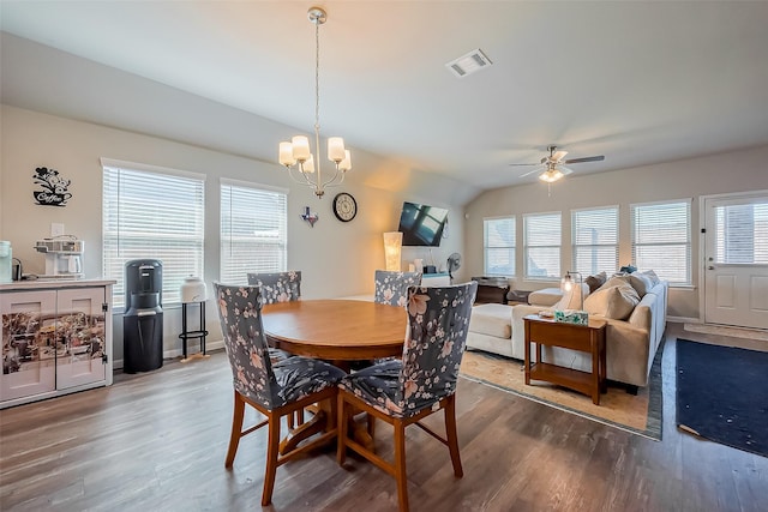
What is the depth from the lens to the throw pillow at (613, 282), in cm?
309.8
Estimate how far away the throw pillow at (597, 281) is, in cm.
364.1
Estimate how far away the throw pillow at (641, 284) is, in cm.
321.7
